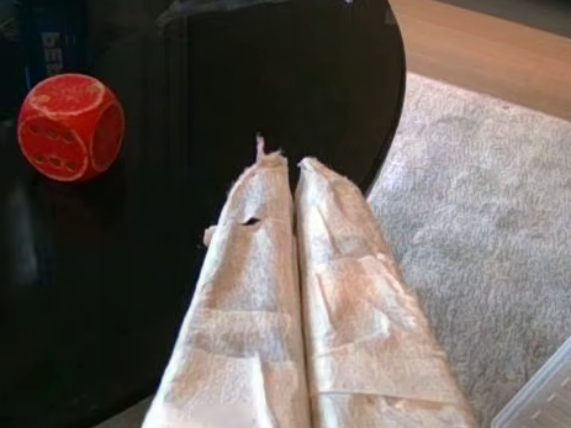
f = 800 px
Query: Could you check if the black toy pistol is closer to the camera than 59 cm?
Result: not in the image
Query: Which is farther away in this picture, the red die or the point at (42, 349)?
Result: the red die
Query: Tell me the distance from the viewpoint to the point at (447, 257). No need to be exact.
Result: 111 cm
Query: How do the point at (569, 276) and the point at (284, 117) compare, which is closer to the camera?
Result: the point at (284, 117)
